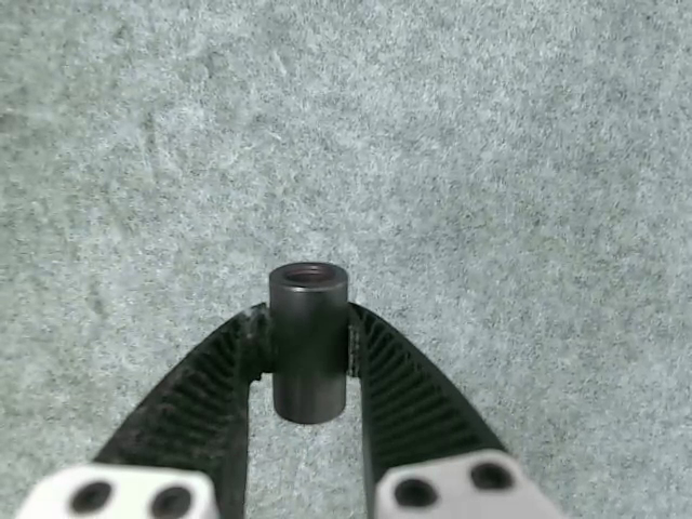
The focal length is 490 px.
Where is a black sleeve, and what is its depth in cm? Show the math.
Position in the image: (309, 362)
Endpoints: (309, 263), (309, 423)
Span in pixels = 423 - 263 = 160 px
Physical span ≈ 4.3 cm
Distance = focal length * physical span / span in pixels = 490 * 4.3 / 160 = 13.2 cm
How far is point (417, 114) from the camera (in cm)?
20.8
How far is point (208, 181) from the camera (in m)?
0.200
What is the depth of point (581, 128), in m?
0.220
